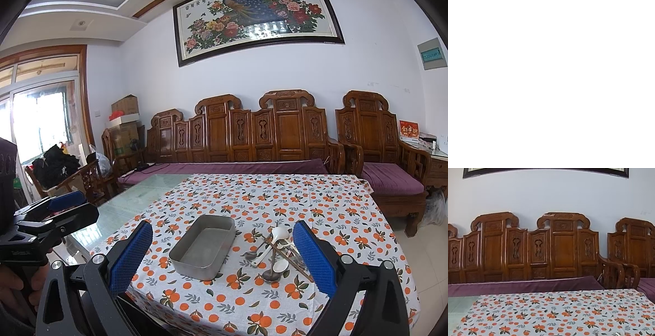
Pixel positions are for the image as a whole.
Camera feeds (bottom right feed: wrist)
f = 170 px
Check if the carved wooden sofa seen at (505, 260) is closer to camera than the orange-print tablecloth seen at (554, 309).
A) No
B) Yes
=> A) No
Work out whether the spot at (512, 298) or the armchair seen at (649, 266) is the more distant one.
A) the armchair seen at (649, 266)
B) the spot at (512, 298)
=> A) the armchair seen at (649, 266)
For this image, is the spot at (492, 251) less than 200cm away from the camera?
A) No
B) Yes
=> B) Yes
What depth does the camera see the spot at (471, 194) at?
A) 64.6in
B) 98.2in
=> A) 64.6in
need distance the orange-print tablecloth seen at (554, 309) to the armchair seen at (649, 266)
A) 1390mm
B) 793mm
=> A) 1390mm
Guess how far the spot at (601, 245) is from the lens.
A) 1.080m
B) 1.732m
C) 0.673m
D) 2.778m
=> B) 1.732m
